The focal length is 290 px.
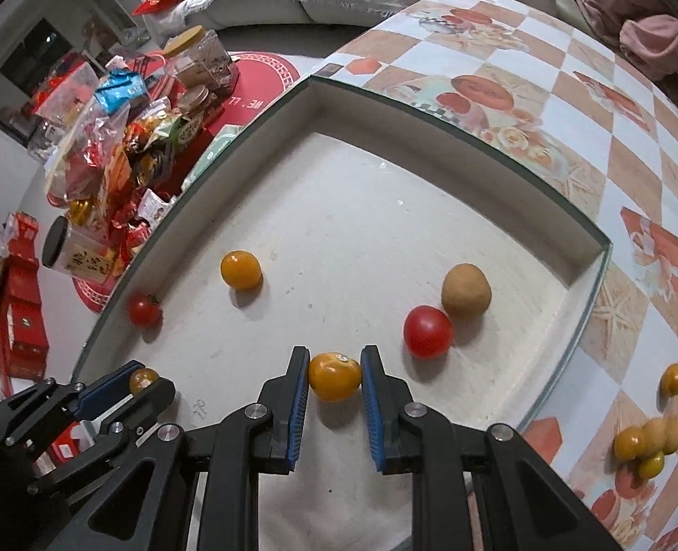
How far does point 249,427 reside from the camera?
66 millimetres

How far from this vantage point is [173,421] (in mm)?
145

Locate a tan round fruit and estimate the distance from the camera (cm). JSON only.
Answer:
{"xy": [465, 290], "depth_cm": 11.5}

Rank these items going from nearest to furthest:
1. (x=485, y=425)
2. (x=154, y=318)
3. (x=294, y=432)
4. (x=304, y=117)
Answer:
(x=294, y=432) < (x=485, y=425) < (x=154, y=318) < (x=304, y=117)

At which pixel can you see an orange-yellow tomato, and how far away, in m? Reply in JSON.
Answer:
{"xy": [334, 376], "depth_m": 0.106}

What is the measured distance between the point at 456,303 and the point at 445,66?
0.683 ft

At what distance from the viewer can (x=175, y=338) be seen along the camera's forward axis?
16.2 centimetres

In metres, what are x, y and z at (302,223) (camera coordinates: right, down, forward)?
(-0.021, -0.030, 0.166)

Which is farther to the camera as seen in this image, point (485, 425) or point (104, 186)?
point (104, 186)

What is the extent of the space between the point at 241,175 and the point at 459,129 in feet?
0.453

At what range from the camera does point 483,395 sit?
11.9 centimetres

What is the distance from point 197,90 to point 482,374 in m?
0.672

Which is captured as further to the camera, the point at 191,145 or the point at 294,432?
the point at 191,145

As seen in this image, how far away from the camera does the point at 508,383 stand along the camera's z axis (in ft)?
0.388

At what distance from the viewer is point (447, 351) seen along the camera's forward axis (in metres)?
0.130

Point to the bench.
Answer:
[623,140]

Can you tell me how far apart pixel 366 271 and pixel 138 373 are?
0.145 m

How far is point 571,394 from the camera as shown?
0.357 feet

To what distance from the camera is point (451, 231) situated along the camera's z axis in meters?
0.147

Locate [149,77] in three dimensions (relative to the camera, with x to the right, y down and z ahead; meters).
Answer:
(-0.564, -0.603, 0.579)
